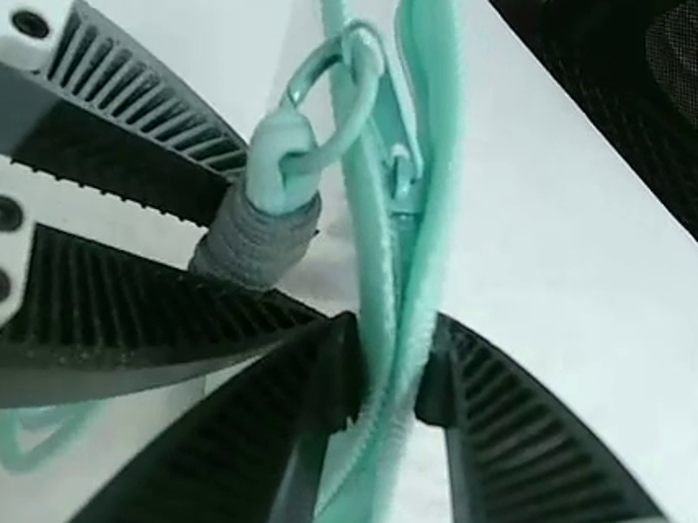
I wonder if point 314,451 is further away from the camera than point 46,484. Yes or no?
=> no
I wonder if point 512,464 is further away from the camera than point 600,296. Yes or no?
=> no
I wonder if point 82,456 is further away from the camera than point 564,442. Yes or no?
=> yes
